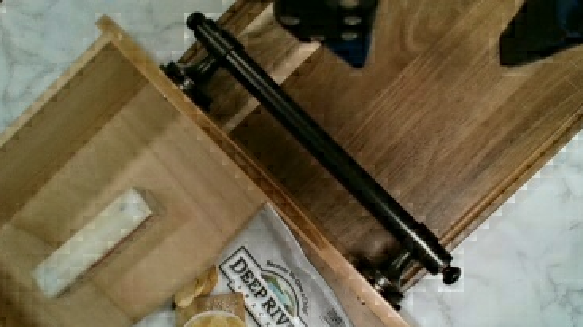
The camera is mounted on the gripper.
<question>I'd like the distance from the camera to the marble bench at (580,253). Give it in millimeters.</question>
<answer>444 millimeters</answer>
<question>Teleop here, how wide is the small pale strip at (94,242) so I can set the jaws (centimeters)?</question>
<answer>3.2 centimeters</answer>
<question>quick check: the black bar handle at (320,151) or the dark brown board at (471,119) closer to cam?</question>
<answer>the black bar handle</answer>
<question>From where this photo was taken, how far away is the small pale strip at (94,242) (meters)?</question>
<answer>0.423 meters</answer>
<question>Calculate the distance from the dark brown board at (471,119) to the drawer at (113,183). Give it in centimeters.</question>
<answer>33.9 centimeters</answer>
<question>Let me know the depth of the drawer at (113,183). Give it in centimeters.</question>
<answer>46.3 centimeters</answer>
